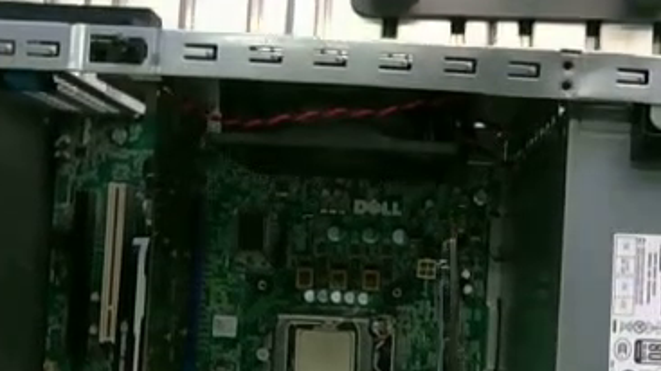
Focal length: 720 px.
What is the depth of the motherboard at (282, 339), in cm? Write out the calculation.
Real size ≈ 24.3 cm
Edge pixels: (47, 327), (484, 351)
Apparent size = √((484 - 47)² + (351 - 327)²) = 438 px
Distance = focal length × real size / apparent size = 720 × 24.3 / 438 = 39.9 cm
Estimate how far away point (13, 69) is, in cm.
24.3
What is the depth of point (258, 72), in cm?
24.2
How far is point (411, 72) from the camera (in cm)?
24.3
